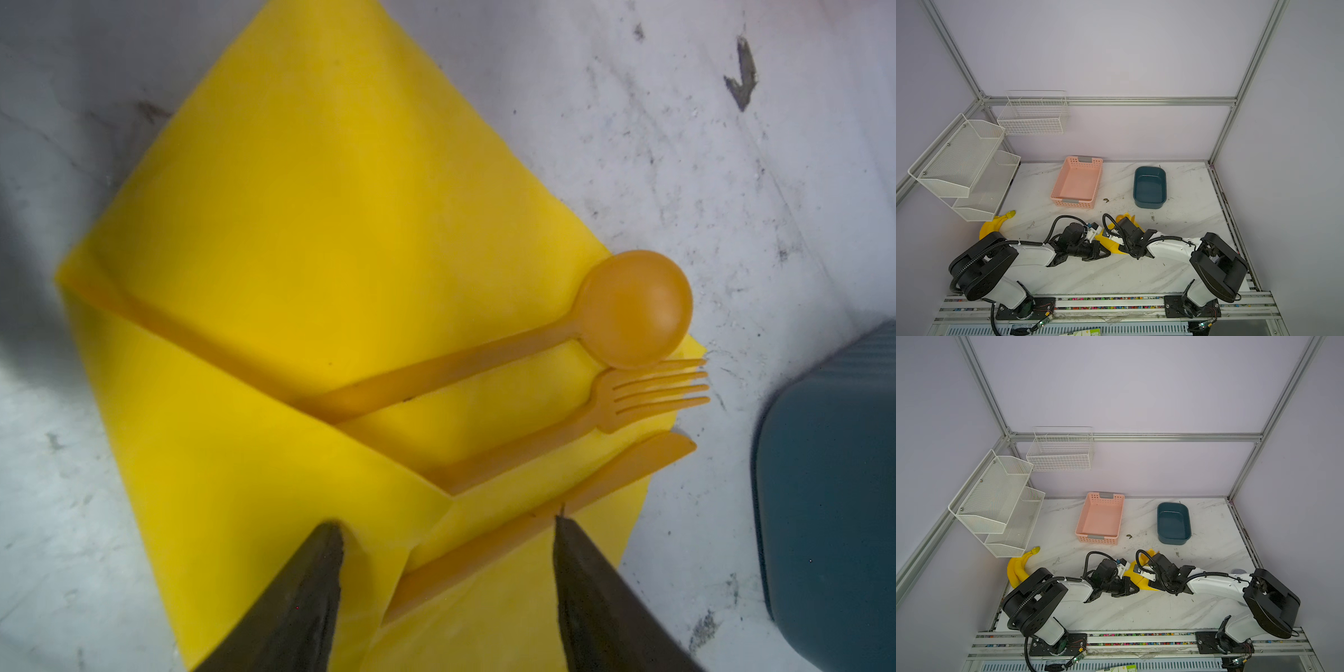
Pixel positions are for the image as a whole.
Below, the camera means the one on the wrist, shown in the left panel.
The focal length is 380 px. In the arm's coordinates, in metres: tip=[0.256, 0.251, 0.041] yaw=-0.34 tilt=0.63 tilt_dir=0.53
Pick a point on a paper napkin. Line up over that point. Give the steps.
Paper napkin: pixel (318, 233)
Spot straight below the gripper: (427, 532)
Gap right in the image: about -0.025 m
Gap up in the image: about 0.074 m
Image right, in the arm's axes = (cos(yaw), sin(yaw)) = (cos(-0.34), sin(-0.34)) = (0.943, -0.333)
Image up, in the arm's axes = (-sin(yaw), cos(yaw)) = (0.333, 0.943)
Move = gap right * image right + gap up * image up = -0.025 * (0.943, -0.333) + 0.074 * (0.333, 0.943) = (0.001, 0.078) m
New position = tip + move = (0.256, 0.251) + (0.001, 0.078) = (0.257, 0.329) m
Length of the move = sqrt(0.001^2 + 0.078^2) = 0.078 m
Lined up before the move (within 0.02 m)? 0.078 >= 0.02, so no
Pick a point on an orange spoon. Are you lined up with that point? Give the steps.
Orange spoon: pixel (635, 308)
Spot straight below the gripper: (427, 532)
Gap right in the image: about 0.081 m
Gap up in the image: about 0.056 m
Image right, in the arm's axes = (cos(yaw), sin(yaw)) = (cos(-0.34), sin(-0.34)) = (0.943, -0.333)
Image up, in the arm's axes = (-sin(yaw), cos(yaw)) = (0.333, 0.943)
Move = gap right * image right + gap up * image up = 0.081 * (0.943, -0.333) + 0.056 * (0.333, 0.943) = (0.095, 0.026) m
New position = tip + move = (0.256, 0.251) + (0.095, 0.026) = (0.351, 0.277) m
Length of the move = sqrt(0.095^2 + 0.026^2) = 0.098 m
Lined up (within 0.02 m)? 0.098 >= 0.02, so no
